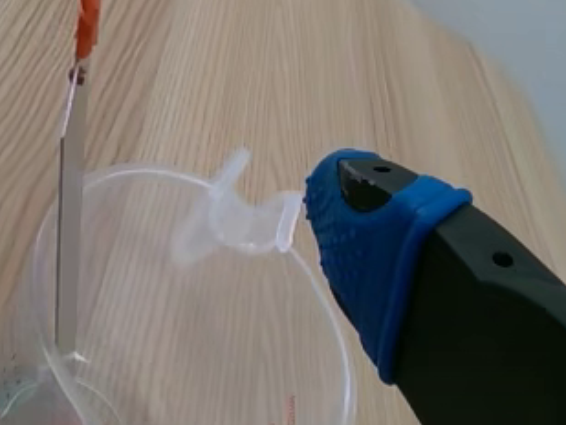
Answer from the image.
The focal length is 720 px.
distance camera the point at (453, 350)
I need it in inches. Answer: 4.0
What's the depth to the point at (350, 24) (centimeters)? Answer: 59.7
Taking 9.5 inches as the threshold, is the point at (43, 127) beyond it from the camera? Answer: Yes
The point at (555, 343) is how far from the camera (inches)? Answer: 3.2
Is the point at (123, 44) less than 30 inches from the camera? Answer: Yes
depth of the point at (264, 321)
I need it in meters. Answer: 0.216
